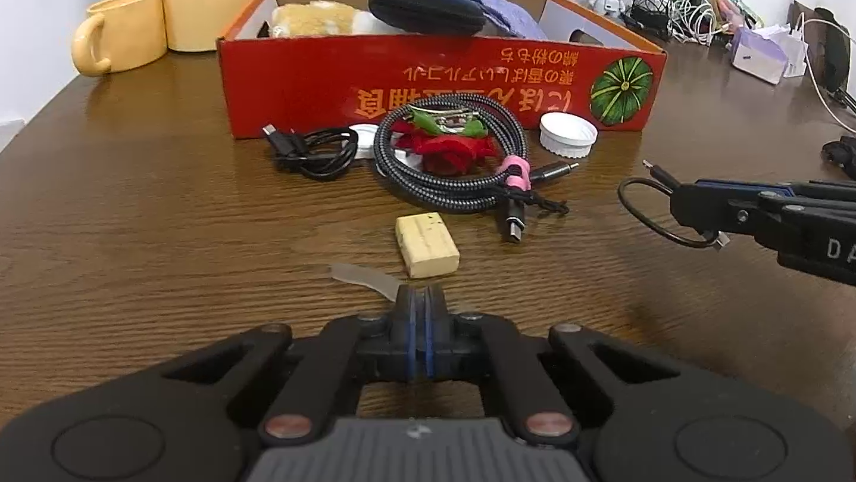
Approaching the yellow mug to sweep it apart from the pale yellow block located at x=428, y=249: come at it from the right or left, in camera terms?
Right

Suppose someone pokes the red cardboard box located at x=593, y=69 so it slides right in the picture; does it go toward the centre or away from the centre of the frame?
Away from the centre

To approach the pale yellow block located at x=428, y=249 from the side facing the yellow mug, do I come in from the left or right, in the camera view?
Left

